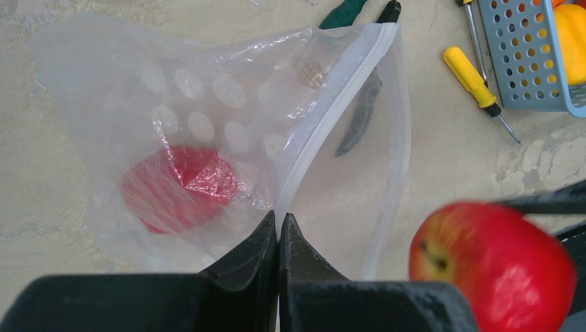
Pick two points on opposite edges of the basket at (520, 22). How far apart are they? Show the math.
Actual size: about 6.7 cm
Edge pixels: (494, 67), (560, 52)
Apparent size = sqrt((560 - 494)^2 + (67 - 52)^2) = 68 px
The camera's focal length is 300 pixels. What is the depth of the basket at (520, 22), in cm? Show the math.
Distance = focal length * actual size / apparent size = 300 * 6.7 / 68 = 29.6 cm
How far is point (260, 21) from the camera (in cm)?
30.7
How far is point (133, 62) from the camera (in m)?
0.291
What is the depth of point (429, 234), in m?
0.167
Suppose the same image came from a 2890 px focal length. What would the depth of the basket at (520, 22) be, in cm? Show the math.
Distance = focal length * actual size / apparent size = 2890 * 6.7 / 68 = 284.8 cm
